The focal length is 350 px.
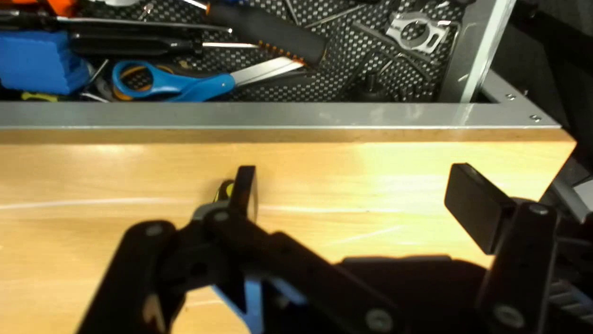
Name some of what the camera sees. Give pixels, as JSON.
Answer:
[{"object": "screwdriver", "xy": [228, 189]}, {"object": "orange-and-black handle", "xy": [275, 33]}, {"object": "blue block", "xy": [39, 60]}]

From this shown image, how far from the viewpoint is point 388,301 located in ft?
0.233

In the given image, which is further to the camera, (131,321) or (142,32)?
(142,32)

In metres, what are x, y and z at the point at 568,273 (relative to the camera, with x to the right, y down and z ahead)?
(0.090, 0.035, 0.114)

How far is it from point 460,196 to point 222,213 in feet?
0.331

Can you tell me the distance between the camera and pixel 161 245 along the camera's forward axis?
0.099m

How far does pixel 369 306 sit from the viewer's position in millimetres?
69

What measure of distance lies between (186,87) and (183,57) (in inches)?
1.18

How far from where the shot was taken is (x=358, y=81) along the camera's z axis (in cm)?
42.6

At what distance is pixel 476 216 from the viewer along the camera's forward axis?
13.5 centimetres

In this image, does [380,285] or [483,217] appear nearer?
[380,285]

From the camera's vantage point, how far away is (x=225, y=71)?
1.247ft

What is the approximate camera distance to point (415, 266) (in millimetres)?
92

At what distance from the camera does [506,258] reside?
86 millimetres

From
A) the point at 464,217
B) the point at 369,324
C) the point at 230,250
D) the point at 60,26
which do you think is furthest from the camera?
the point at 60,26

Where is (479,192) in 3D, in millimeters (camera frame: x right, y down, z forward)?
(71, 10, 134)

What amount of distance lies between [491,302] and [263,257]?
5.1 centimetres

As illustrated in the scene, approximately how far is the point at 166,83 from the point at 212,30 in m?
0.071
